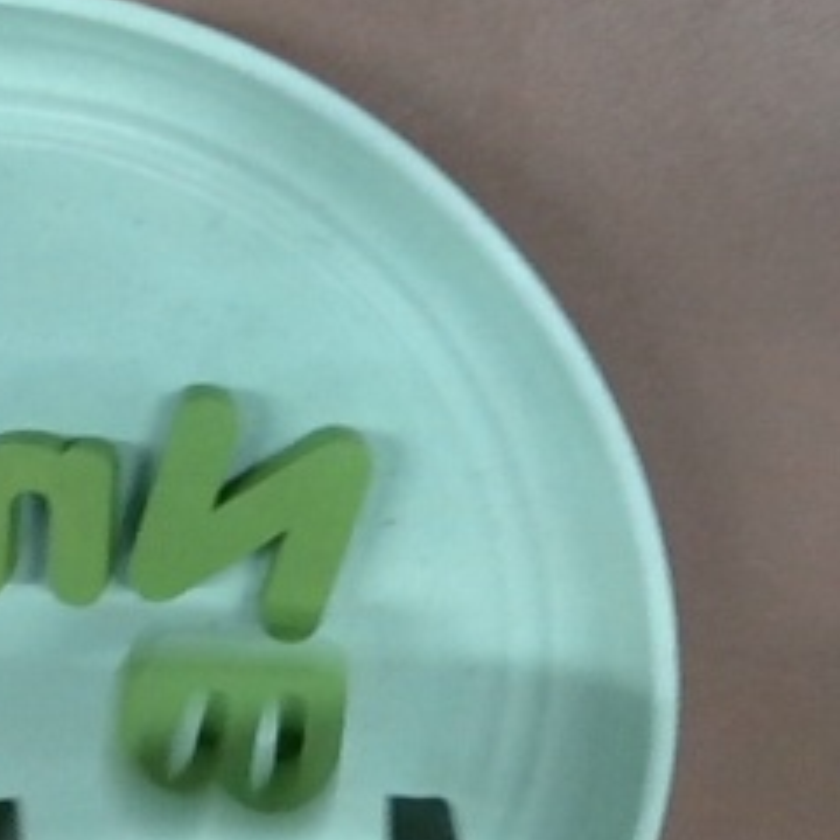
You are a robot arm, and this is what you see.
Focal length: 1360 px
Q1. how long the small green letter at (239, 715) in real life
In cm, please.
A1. about 3 cm

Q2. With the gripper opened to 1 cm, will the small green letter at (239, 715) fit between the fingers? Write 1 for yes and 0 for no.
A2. 0

